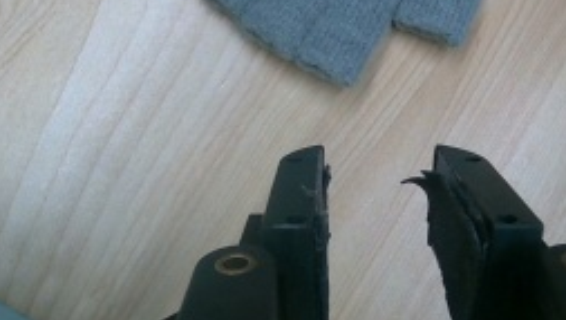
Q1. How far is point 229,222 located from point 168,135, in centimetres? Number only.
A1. 3.9

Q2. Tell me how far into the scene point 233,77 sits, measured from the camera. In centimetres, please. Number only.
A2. 19.1

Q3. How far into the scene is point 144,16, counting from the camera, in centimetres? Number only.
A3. 19.6

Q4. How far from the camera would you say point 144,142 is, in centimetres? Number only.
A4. 18.7

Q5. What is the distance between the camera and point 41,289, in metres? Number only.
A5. 0.178

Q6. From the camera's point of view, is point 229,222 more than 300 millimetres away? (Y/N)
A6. N

